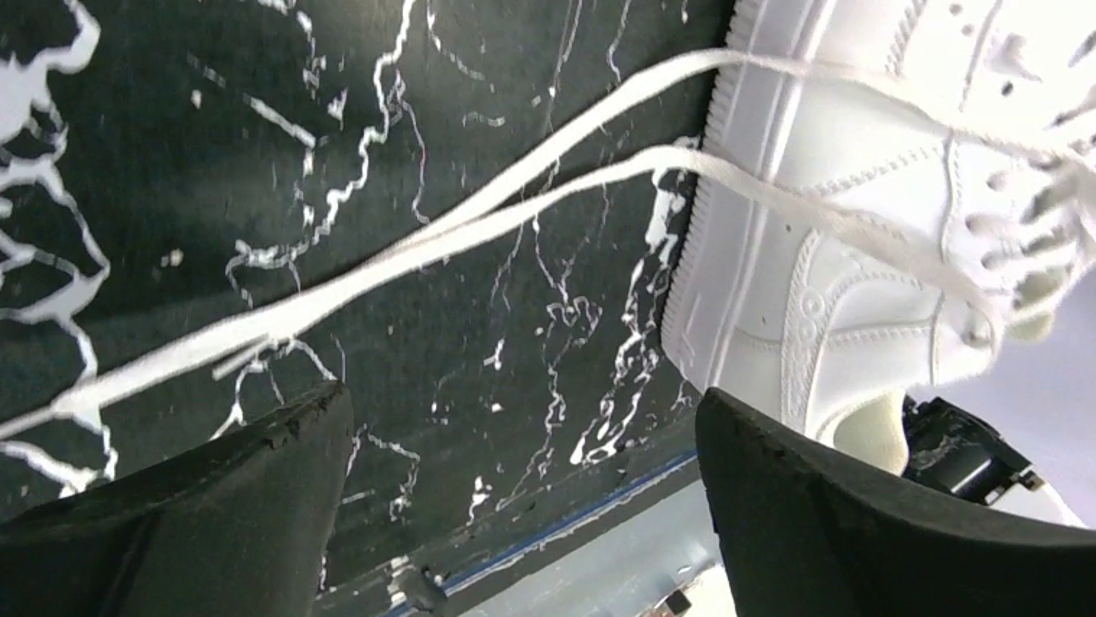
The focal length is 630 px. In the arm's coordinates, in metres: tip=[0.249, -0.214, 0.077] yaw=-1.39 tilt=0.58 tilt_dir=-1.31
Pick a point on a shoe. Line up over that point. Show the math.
Shoe: pixel (870, 223)
Where the gripper would land: (412, 250)
Error right in the picture ~ 0.127 m
Error up in the picture ~ -0.003 m
Picture right, in the arm's axes = (cos(yaw), sin(yaw)) = (cos(-1.39), sin(-1.39)) = (0.180, -0.984)
Picture up, in the arm's axes = (-sin(yaw), cos(yaw)) = (0.984, 0.180)
Move = error right * picture right + error up * picture up = 0.127 * (0.180, -0.984) + (-0.003) * (0.984, 0.180) = (0.020, -0.126) m
New position = tip + move = (0.249, -0.214) + (0.020, -0.126) = (0.269, -0.340) m
Distance to move = sqrt(0.020**2 + (-0.126)**2) = 0.128 m
Lined up before the move (within 0.02 m)? 0.128 >= 0.02, so no
